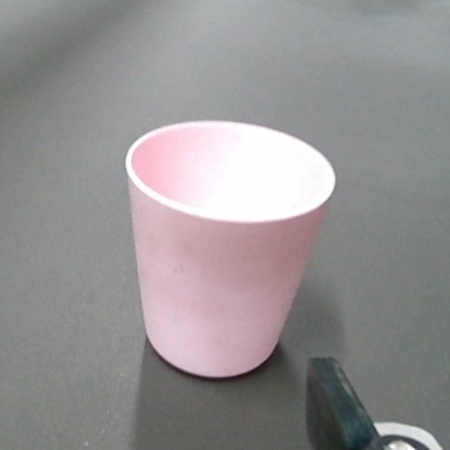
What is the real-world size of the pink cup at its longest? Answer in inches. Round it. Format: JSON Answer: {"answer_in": 4}
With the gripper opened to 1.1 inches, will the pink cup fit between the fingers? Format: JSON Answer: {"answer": false}
